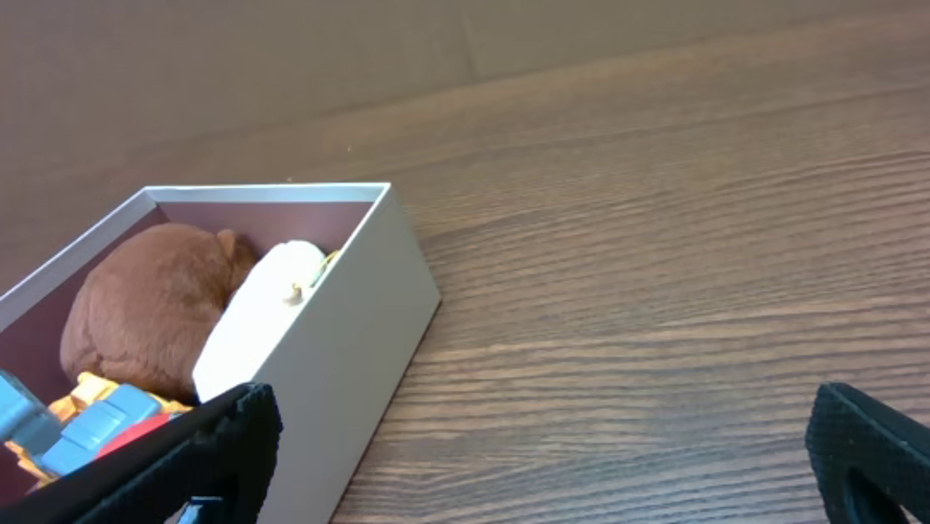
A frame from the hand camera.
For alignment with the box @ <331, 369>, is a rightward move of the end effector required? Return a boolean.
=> false
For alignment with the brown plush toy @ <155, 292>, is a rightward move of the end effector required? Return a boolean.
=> false
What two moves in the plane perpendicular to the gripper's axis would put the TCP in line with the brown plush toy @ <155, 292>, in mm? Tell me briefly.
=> Move 207 mm to the left and 93 mm down.
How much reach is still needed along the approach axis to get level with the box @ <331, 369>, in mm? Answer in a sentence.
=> The gripper's remaining advance to be level with the box @ <331, 369> is 130 mm.
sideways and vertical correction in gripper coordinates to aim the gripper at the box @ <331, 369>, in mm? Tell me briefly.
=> Shift 95 mm to the left and 101 mm down.
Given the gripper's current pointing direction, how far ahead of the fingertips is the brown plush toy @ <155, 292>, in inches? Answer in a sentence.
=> The along-axis distance from the fingertips to the brown plush toy @ <155, 292> works out to 7.1 in.
